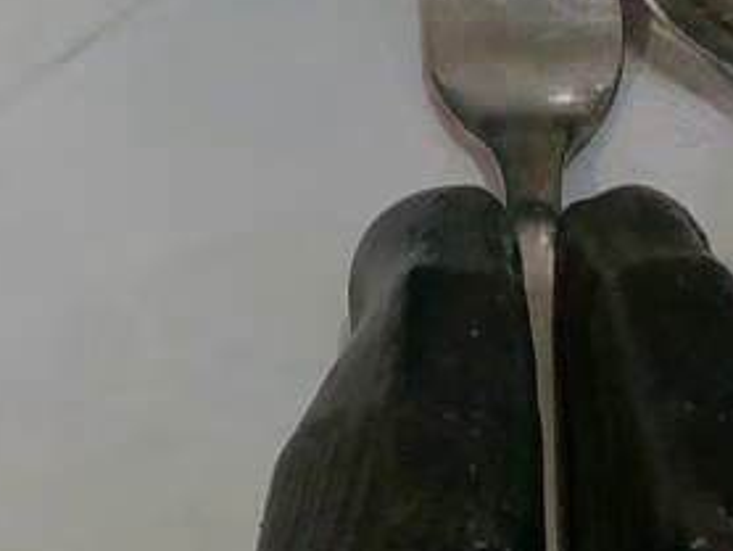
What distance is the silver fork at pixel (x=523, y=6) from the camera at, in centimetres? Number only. 12.3
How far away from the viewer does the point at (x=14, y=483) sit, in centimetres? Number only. 10.4
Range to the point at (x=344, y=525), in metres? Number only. 0.063
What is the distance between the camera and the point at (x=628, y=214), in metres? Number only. 0.088
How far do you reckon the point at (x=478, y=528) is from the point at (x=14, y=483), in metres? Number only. 0.058
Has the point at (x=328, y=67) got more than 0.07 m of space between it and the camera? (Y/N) Y
